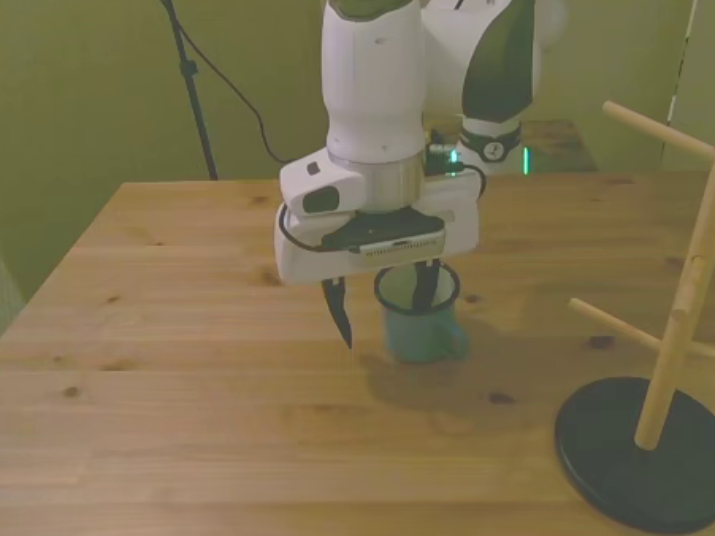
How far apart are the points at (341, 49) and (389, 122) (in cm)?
6.8
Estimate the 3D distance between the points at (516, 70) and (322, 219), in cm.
21.0
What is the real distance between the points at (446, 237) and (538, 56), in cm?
18.7
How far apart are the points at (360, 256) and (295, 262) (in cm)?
6.1
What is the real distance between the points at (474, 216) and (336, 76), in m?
0.199
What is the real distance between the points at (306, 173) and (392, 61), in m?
0.130
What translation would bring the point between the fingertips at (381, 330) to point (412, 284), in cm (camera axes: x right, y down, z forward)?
3.3, -5.1, -1.6
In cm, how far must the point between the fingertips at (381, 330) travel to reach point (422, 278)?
7.9
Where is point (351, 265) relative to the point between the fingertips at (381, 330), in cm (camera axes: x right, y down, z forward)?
-2.6, -7.4, -7.4
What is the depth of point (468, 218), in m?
0.600
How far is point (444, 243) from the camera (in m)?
0.606
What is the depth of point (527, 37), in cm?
53.1
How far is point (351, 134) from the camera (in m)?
0.511
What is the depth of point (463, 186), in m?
0.584
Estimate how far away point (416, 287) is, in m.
0.634
